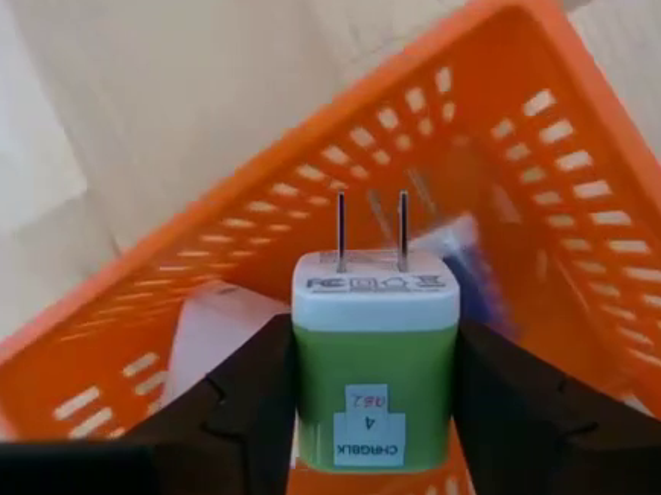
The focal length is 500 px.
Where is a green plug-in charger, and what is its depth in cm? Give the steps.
Pixel: (378, 296)
Edge pixels: (294, 332), (456, 332)
Span in the image = 456 - 294 = 162 px
Physical span ≈ 2.9 cm
Distance = focal length · physical span / span in the image = 500 · 2.9 / 162 = 9.0 cm
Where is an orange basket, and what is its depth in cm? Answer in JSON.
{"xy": [489, 110], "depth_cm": 12.7}
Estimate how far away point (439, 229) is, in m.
0.142
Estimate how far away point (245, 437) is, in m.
0.060
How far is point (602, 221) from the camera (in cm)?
11.0
